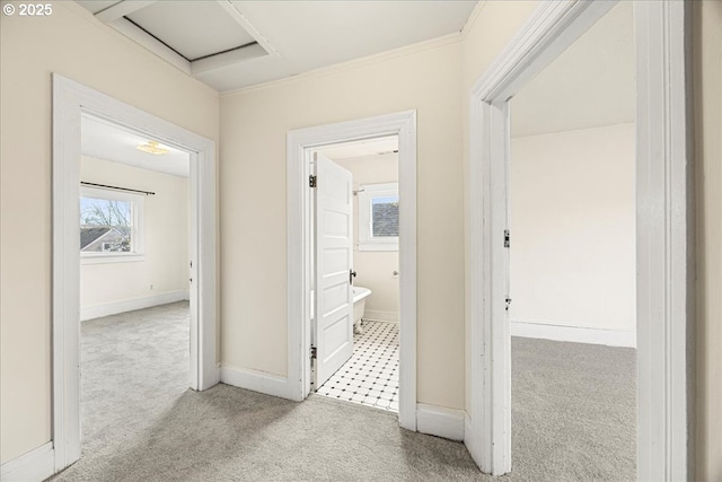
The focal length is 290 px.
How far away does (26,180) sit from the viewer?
4.55 ft

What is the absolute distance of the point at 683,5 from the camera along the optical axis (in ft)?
1.67

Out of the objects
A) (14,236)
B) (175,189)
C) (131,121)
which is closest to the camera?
(14,236)

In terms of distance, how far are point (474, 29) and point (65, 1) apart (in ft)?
7.13

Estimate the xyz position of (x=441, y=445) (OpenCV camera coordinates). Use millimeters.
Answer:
(468, 1185, 1664)

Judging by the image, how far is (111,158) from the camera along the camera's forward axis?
468 centimetres

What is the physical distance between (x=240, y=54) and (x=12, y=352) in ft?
6.89

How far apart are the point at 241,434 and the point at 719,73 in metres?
2.36

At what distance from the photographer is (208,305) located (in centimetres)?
230

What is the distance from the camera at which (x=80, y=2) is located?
154cm

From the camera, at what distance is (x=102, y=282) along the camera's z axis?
466cm

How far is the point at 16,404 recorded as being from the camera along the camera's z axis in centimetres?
135

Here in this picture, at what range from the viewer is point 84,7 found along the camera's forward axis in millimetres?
1569

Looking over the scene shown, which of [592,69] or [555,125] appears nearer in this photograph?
[592,69]

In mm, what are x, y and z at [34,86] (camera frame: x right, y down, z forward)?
(-1598, -756, 1403)

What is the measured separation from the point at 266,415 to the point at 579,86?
353 cm

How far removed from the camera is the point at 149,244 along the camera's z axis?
214 inches

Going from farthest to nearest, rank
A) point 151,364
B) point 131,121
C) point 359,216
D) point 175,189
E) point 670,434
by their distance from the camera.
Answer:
point 175,189 > point 359,216 > point 151,364 > point 131,121 > point 670,434

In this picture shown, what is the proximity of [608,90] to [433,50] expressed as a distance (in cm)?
183

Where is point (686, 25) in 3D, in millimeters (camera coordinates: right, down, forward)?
(581, -385, 512)

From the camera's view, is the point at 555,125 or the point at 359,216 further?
the point at 359,216

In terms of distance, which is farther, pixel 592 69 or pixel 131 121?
pixel 592 69

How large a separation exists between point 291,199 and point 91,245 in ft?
15.1
